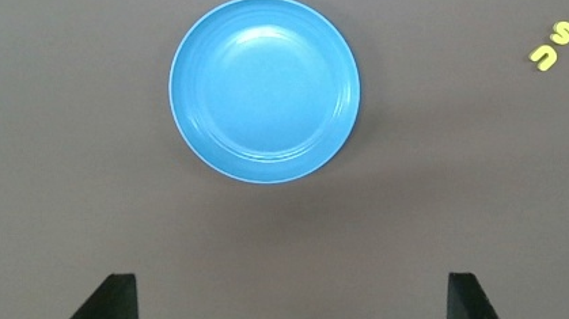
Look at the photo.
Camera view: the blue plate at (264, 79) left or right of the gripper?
left
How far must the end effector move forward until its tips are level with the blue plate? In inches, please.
15.8
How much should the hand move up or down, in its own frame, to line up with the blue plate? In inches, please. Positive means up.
+1.4
